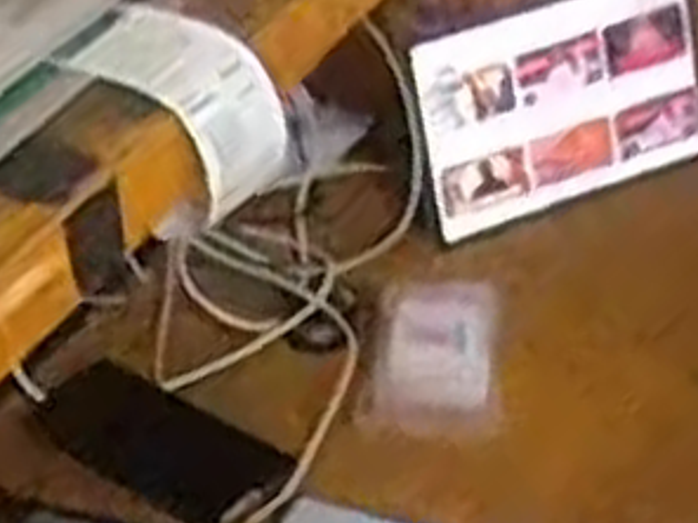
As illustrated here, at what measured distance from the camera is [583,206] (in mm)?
1330

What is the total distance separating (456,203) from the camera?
1277 millimetres

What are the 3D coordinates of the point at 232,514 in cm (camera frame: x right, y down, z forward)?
(-7.2, 15.5, 105.9)

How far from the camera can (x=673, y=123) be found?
134.7cm

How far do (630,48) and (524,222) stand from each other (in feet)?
0.512

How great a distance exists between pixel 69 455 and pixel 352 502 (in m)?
0.184

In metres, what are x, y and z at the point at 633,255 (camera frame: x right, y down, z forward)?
(0.221, -0.005, 1.351)

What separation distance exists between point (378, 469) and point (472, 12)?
35.9cm

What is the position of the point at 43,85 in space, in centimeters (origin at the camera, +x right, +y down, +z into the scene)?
(-12.9, -7.4, 72.7)

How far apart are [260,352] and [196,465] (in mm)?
124

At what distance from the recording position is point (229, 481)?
1.079m

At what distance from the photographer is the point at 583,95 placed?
1.305 m

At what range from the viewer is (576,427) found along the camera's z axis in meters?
1.131

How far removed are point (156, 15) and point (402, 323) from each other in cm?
46.6

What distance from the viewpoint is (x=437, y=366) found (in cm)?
114.3

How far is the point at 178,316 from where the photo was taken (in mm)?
1181

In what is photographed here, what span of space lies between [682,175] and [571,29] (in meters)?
0.171

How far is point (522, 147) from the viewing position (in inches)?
50.70
